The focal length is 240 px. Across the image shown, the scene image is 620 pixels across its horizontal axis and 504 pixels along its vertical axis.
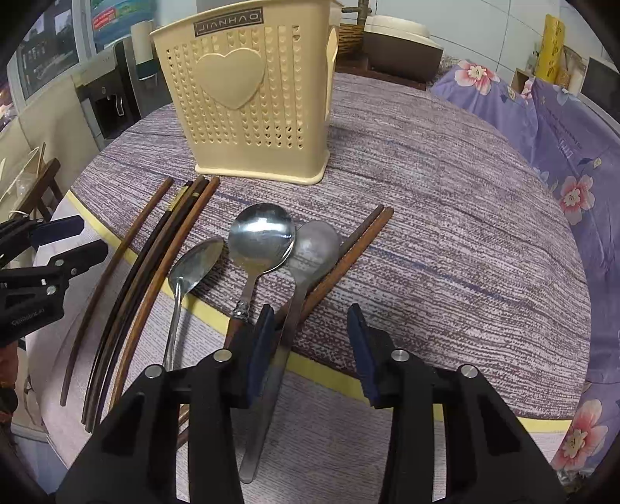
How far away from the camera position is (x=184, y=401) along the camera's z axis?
62 millimetres

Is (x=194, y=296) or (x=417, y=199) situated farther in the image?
(x=417, y=199)

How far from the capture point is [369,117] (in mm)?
289

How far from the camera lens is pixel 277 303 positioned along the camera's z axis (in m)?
0.140

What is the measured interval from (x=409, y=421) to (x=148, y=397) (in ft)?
0.251

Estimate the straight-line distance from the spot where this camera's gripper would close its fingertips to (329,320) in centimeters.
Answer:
1.1

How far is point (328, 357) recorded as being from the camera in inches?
4.76

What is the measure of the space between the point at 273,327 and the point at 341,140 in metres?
0.218

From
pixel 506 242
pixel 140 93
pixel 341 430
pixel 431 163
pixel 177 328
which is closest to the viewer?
pixel 341 430

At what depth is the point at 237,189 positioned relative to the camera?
19.9 centimetres

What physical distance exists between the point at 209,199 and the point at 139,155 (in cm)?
18.6

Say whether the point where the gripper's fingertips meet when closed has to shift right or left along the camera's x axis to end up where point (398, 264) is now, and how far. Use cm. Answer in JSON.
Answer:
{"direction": "right", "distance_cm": 5.9}

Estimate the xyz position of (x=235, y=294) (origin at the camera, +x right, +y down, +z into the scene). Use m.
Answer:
(-0.047, 0.028, 0.143)

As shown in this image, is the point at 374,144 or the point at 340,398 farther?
the point at 374,144

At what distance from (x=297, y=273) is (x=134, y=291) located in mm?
120

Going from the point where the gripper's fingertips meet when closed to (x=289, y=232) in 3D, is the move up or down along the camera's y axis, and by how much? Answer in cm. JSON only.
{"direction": "up", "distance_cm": 4.8}

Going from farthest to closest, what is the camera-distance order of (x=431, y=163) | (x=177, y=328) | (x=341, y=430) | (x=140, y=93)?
1. (x=140, y=93)
2. (x=431, y=163)
3. (x=177, y=328)
4. (x=341, y=430)

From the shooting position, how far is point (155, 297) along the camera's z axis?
0.138 m

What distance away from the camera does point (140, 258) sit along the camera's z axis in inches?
5.98

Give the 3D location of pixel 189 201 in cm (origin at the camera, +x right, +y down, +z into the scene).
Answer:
(-10.4, -4.2, 18.3)

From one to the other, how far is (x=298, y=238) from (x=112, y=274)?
16.1cm

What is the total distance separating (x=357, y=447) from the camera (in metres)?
0.090

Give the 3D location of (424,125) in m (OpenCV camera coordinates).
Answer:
(0.165, -0.180, 0.285)

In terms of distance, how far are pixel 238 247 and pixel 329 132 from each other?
0.189 meters

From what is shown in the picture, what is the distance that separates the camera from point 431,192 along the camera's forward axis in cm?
19.7

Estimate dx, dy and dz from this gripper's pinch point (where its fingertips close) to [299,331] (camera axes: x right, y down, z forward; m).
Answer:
(-0.007, 0.010, 0.000)

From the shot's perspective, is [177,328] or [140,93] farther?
[140,93]
